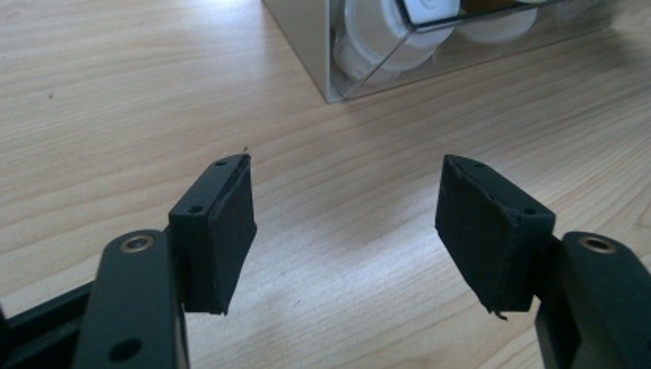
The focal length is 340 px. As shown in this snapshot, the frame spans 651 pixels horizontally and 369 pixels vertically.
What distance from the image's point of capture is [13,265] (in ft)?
0.481

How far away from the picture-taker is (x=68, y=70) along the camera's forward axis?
8.21 inches

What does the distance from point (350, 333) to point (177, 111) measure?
15.3 centimetres

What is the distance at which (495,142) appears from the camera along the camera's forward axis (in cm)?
20.4

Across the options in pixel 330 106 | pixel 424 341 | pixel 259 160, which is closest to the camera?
pixel 424 341

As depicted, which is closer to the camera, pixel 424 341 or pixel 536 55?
pixel 424 341

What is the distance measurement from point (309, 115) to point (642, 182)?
7.74 inches

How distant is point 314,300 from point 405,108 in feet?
0.424

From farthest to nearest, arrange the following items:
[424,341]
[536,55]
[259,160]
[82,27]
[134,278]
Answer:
[536,55] → [82,27] → [259,160] → [424,341] → [134,278]

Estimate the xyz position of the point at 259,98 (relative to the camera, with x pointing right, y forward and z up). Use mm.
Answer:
(-40, 208, 52)

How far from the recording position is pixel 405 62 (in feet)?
0.577

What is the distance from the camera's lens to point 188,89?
20.8cm

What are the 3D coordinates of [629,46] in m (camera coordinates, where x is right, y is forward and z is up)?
(0.239, 0.268, 0.108)

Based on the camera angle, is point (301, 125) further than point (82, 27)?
No

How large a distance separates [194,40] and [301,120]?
0.102m

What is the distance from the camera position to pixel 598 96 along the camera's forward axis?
23.3 centimetres

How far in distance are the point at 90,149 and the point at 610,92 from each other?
1.087 ft

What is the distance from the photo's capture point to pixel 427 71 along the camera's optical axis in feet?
0.730

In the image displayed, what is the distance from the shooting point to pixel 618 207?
18.6cm

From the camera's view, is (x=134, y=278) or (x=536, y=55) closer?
(x=134, y=278)

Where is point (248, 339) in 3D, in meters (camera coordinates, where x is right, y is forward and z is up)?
(-0.031, 0.139, -0.063)

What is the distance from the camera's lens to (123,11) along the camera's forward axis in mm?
243

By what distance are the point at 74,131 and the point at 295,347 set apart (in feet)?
0.536
